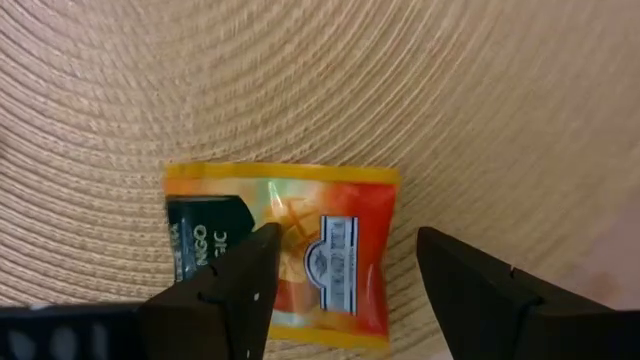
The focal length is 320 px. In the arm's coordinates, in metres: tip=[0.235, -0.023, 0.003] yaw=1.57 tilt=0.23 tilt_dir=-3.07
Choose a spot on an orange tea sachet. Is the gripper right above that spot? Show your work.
Orange tea sachet: pixel (290, 245)
Where the gripper would land: (352, 238)
Offset right in the picture ≈ -0.022 m
Offset up in the picture ≈ -0.003 m
Picture right, in the arm's axes = (cos(yaw), sin(yaw)) = (cos(1.57), sin(1.57)) = (0.001, 1.000)
Picture up, in the arm's axes = (-sin(yaw), cos(yaw)) = (-1.000, 0.001)
Move = offset right · picture right + offset up · picture up = -0.022 · (0.001, 1.000) + (-0.003) · (-1.000, 0.001) = (0.003, -0.022) m
Goal = tip + move = (0.235, -0.023) + (0.003, -0.022) = (0.238, -0.045) m
Distance to move = √(0.003² + (-0.022)²) = 0.022 m
Lined up (within 0.02 m)? 0.022 ≥ 0.02, so no
